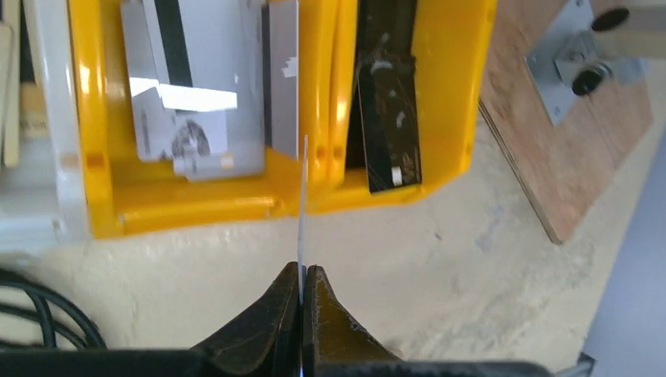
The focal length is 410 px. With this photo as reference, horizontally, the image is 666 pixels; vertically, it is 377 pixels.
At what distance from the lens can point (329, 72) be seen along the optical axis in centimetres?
22.3

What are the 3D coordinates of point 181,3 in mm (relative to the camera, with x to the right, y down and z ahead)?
(-85, -103, 231)

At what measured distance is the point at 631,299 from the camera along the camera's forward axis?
26.44 inches

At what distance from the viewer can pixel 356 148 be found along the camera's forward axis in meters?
0.301

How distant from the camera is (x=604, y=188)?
0.556 meters

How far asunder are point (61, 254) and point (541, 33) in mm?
441

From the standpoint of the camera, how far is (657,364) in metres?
0.639

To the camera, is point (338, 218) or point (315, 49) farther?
point (338, 218)

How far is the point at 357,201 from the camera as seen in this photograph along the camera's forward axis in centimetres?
30.2

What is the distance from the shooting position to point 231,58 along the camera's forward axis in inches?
9.96

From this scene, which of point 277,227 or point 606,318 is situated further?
point 606,318

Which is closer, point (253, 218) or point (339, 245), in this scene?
point (253, 218)

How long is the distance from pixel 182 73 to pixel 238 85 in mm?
35

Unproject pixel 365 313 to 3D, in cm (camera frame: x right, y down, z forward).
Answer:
(3.1, 12.3, 40.0)

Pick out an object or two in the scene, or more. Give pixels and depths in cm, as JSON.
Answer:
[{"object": "yellow bin", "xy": [203, 206], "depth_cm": 24.1}]

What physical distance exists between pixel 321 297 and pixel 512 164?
1.304 feet

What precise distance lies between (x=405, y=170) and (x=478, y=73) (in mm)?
85

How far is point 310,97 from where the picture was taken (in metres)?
0.224
